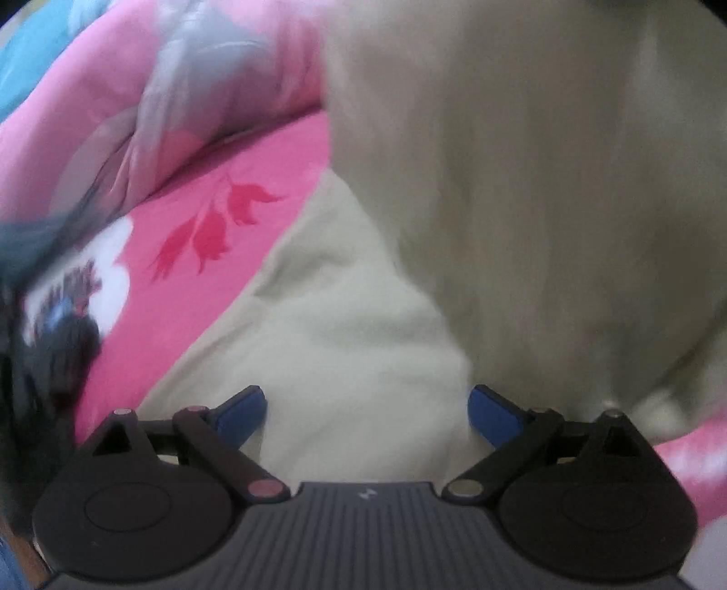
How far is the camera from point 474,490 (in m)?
0.060

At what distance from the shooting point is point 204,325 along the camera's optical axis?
0.690 ft

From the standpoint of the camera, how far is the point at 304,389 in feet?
0.489

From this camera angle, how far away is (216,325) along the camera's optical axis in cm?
17.8

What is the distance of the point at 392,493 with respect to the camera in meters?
0.061

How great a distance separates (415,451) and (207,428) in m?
0.081

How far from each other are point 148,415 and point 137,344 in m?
0.094

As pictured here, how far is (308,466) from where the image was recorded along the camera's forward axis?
12.9cm

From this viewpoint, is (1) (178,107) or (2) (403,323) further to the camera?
(1) (178,107)

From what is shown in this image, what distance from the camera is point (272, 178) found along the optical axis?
0.289 meters

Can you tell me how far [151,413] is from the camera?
146 millimetres

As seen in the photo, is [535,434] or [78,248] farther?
[78,248]

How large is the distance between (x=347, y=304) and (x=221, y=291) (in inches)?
4.15

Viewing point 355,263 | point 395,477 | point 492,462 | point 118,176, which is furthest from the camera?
point 118,176

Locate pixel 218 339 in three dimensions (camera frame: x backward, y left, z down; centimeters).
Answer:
(-17.1, 7.9, 1.3)

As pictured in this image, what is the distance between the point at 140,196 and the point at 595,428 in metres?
0.422

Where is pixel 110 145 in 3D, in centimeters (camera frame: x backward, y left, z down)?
(-24.2, 25.9, -17.3)

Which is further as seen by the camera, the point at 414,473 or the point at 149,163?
the point at 149,163

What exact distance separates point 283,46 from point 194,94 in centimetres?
10.0

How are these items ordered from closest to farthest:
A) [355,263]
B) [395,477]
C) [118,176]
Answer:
[395,477] < [355,263] < [118,176]

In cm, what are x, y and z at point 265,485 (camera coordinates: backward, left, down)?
(-6.2, 2.1, 3.5)

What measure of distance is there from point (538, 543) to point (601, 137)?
0.287 feet

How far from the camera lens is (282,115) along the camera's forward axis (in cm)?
33.5
